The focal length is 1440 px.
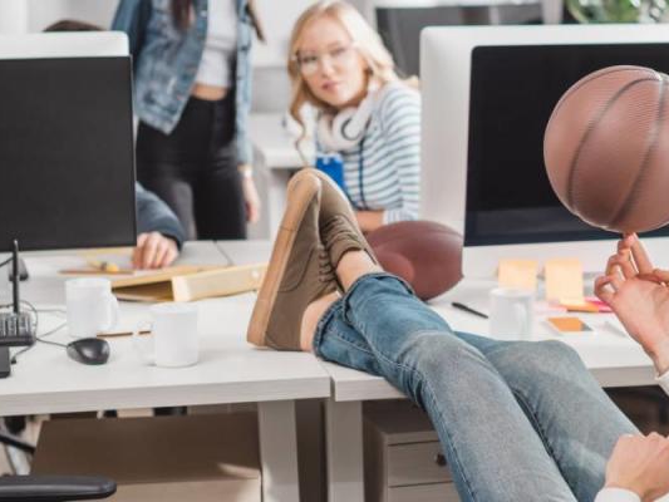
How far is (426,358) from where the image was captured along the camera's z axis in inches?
77.3

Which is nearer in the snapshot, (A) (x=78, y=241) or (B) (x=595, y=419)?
(B) (x=595, y=419)

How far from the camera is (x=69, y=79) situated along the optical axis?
2.30m

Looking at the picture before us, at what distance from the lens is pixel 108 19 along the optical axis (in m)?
5.13

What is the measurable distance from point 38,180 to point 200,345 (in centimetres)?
38

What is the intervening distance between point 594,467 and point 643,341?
0.21m

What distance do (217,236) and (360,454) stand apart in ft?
6.56

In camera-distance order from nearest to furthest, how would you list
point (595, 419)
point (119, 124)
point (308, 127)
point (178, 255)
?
point (595, 419), point (119, 124), point (178, 255), point (308, 127)

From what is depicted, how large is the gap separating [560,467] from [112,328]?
2.55ft

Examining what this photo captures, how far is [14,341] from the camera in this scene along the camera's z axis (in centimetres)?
210

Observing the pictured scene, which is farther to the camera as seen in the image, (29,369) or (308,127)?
(308,127)

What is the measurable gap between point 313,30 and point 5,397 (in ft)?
4.80

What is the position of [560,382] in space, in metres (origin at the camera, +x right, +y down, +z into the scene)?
(0.31, 0.18, 1.98)

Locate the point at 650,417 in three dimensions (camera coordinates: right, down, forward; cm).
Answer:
(59, 31, 265)

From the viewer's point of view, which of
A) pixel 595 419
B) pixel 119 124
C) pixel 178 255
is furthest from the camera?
pixel 178 255

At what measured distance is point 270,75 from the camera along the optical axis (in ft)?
17.5

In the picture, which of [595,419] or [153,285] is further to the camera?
[153,285]

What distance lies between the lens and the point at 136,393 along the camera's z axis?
200cm

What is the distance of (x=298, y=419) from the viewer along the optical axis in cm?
255

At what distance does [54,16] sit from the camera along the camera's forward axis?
5.10m

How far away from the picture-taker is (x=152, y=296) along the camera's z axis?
2.55 metres

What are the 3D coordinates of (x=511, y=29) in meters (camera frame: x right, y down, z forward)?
(0.31, -0.39, 2.51)

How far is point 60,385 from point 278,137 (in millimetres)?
2739
